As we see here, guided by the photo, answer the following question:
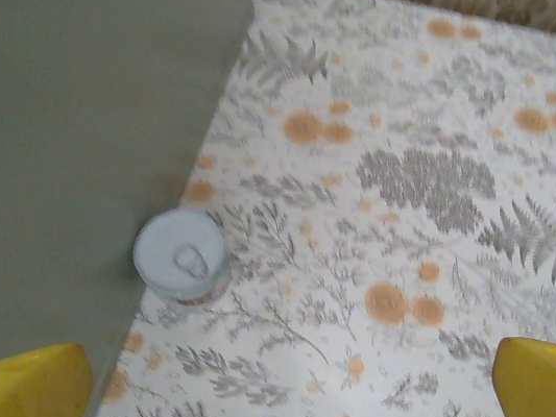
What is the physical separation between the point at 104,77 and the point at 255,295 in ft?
0.753

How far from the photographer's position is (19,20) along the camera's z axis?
0.178 metres

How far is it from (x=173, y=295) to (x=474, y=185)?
13.32 inches

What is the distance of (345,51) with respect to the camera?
1.771ft

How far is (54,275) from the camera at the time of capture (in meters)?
0.242

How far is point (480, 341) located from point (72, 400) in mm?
374

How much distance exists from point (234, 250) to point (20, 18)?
0.892 feet

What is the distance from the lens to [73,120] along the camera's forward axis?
0.230m

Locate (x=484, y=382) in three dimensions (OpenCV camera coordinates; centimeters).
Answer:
(18.3, 15.4, 35.4)

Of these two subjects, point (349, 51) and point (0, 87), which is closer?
point (0, 87)

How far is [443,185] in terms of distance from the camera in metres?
0.447

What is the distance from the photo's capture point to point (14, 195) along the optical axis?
0.644 ft

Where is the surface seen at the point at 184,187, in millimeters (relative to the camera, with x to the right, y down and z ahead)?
(-99, -23, 434)

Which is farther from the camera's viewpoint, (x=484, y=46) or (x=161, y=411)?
(x=484, y=46)

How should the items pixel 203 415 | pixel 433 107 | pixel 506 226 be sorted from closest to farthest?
1. pixel 203 415
2. pixel 506 226
3. pixel 433 107

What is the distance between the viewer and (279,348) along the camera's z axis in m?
0.366

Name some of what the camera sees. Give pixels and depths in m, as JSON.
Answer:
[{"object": "lone can", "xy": [180, 256], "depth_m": 0.343}, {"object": "floral floor", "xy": [420, 218], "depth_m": 0.427}]

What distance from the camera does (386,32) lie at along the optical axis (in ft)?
1.832
